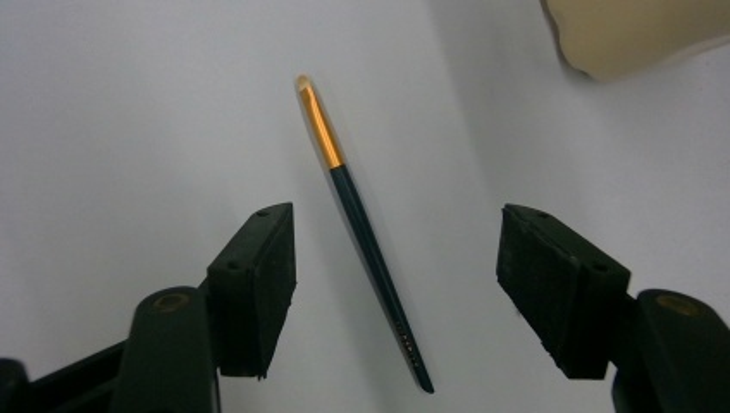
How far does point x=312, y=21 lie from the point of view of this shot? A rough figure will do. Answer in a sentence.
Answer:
The distance from the camera to point x=312, y=21 comes out to 158 millimeters.
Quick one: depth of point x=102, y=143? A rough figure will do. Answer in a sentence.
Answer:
The range from the camera to point x=102, y=143 is 152 millimeters.
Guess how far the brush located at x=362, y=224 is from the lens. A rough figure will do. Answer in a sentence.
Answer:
From the viewpoint of this photo, the brush located at x=362, y=224 is 158 millimeters away.
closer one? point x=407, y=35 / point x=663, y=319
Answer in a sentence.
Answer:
Between point x=663, y=319 and point x=407, y=35, the nearer to the camera turns out to be point x=663, y=319.
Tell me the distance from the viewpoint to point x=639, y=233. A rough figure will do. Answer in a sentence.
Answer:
From the viewpoint of this photo, point x=639, y=233 is 174 millimeters away.
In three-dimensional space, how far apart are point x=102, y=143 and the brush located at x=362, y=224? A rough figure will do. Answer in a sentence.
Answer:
The actual distance between point x=102, y=143 and the brush located at x=362, y=224 is close to 112 millimeters.
